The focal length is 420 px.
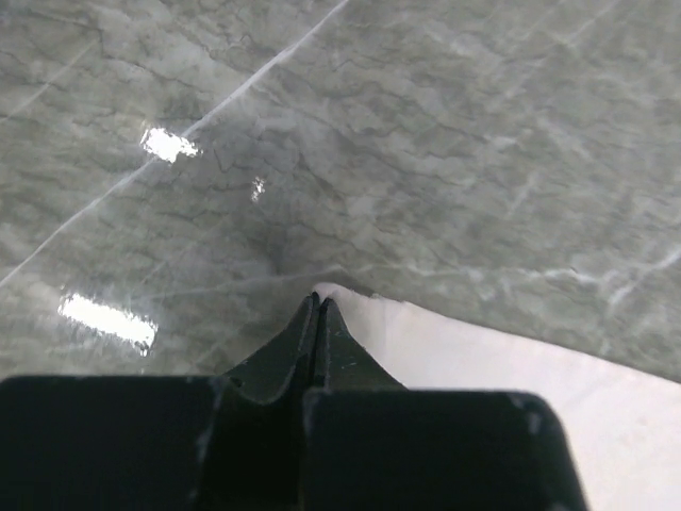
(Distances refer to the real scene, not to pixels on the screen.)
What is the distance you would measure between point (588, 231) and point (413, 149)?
0.115m

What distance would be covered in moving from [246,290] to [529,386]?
0.547ft

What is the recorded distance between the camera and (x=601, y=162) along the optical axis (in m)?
0.221

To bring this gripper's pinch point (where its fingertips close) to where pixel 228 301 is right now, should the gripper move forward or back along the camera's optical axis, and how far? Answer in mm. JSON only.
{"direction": "forward", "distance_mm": 30}

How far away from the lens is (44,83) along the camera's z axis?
5.78 inches

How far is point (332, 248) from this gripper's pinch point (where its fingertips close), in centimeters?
4.5

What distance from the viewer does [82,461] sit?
3.0 centimetres

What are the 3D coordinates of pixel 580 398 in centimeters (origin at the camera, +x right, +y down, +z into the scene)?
(14.3, 8.3, 24.4)

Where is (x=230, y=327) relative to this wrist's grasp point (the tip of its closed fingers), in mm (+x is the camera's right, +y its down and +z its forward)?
(-42, 13, 33)

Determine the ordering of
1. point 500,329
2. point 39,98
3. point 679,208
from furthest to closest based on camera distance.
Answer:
point 679,208, point 500,329, point 39,98

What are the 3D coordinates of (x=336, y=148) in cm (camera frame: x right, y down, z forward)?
(-0.1, -4.7, 18.0)

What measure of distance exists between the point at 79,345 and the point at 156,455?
165mm

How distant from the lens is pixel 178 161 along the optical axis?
0.164 m

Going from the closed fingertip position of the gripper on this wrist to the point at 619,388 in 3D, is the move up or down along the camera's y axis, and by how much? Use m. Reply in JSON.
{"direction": "down", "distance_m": 0.062}

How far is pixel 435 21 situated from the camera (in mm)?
181

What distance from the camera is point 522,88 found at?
0.199 metres

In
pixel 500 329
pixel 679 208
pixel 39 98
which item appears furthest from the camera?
pixel 679 208

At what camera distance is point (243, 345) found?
0.185 meters

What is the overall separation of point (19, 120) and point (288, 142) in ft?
0.318

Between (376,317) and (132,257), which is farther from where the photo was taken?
(376,317)

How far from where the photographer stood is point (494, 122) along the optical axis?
19.9 centimetres

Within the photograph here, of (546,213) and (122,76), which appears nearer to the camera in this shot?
(122,76)

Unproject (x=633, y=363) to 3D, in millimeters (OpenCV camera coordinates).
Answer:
(183, 66, 256)

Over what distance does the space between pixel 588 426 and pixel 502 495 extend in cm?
27.6

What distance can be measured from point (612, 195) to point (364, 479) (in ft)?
0.827

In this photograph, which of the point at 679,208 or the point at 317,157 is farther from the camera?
the point at 679,208

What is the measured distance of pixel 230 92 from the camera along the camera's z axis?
0.164 m
